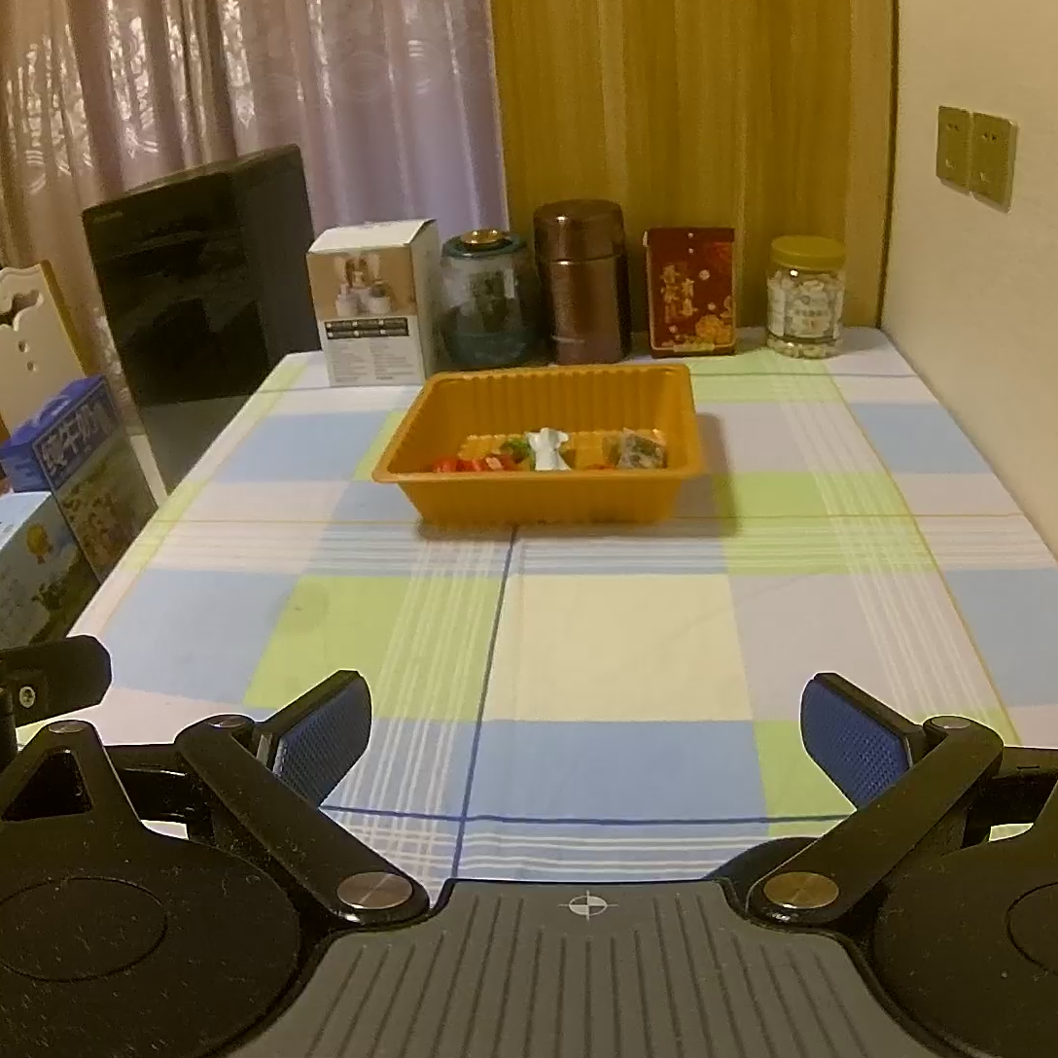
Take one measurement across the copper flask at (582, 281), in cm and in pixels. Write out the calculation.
Real size ≈ 10.2 cm
Endpoints: (544, 285), (628, 277)
Size in the image = √((628 − 544)² + (285 − 277)²) = 84 px
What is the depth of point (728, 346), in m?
0.88
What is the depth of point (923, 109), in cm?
70.5
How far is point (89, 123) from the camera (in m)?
1.43
